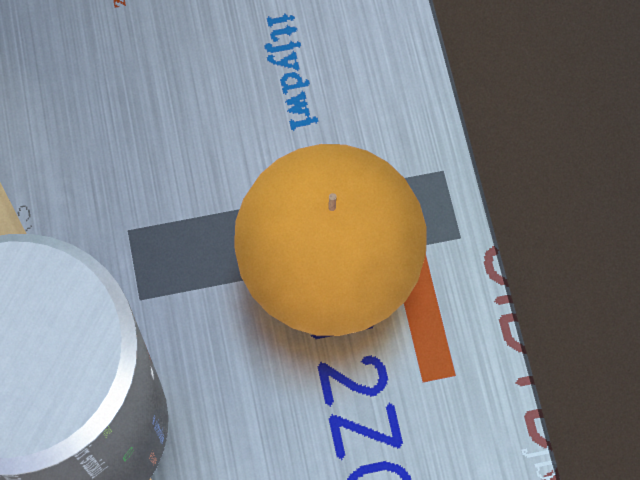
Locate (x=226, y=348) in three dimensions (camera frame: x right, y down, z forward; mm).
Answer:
(-35, 41, 520)

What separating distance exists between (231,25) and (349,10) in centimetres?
4.9

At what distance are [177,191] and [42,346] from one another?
0.147m

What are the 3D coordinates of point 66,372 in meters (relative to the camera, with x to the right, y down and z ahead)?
(-0.074, 0.039, 0.403)

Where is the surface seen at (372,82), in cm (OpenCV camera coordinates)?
(2.1, -6.4, 55.9)

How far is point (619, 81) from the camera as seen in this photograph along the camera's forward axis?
2.631 ft

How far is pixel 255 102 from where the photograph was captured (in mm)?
555

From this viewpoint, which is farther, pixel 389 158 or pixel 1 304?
pixel 389 158

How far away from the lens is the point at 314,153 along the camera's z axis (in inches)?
19.18

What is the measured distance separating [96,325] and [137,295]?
0.119m

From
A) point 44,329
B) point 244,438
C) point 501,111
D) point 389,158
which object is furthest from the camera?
point 501,111

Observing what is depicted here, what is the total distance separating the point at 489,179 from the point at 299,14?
660 mm

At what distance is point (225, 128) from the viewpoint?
551 millimetres

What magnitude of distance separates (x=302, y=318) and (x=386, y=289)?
3.1 centimetres

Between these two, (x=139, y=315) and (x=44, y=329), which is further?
(x=139, y=315)

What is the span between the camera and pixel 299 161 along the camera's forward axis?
1.589 ft

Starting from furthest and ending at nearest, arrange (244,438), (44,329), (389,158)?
1. (389,158)
2. (244,438)
3. (44,329)

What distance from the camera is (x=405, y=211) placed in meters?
0.481

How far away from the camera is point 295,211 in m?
0.472

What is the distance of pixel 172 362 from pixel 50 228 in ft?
0.238

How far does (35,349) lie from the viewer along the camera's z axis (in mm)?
406

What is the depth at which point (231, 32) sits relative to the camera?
0.566 metres
